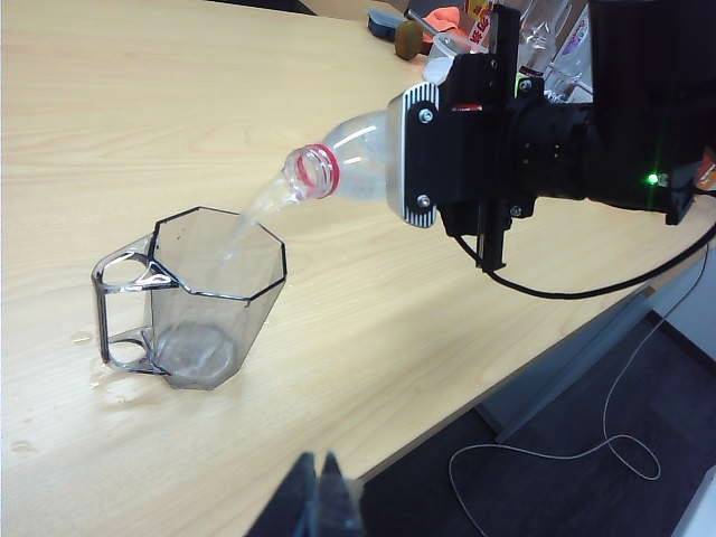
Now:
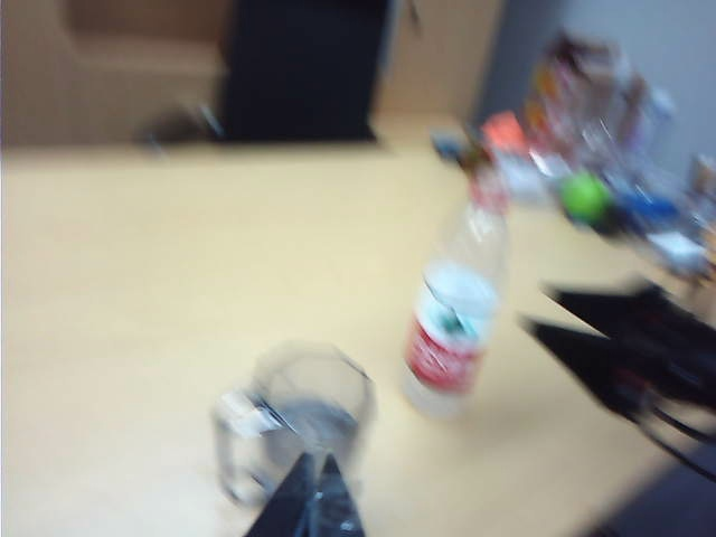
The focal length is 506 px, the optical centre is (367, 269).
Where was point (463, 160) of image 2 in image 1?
[397, 39]
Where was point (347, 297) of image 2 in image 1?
[256, 162]
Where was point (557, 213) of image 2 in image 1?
hidden
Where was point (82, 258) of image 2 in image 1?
out of view
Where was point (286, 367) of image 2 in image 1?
[179, 219]
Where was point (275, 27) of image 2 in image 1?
out of view
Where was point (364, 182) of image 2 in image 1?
[285, 40]
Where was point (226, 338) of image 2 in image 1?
[107, 187]
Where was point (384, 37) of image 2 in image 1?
out of view
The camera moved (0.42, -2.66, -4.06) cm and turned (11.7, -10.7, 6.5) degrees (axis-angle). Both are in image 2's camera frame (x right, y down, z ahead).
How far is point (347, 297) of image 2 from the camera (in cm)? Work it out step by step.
Match in image 1: (256, 162)
Lens distortion: small
With the camera's turn undone = (256, 162) rotated by (-11.7, 10.7, -6.5) degrees = (348, 276)
Parallax in y = 276 − 297 = -21 px
Pixels from centre = 276 − 269 = 7 px
Depth = (focal length × move down − pixels from centre × move ahead) ÷ parallax = (506 × (-2.66) − 7 × (-4.06)) ÷ (-21) = (-1345.96 − (-28.42)) ÷ (-21) = -1317.54 ÷ (-21) = 62.7 cm
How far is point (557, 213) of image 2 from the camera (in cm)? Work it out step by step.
Match in image 1: hidden, so can't triangulate
Estimated depth ≈ 103.8 cm
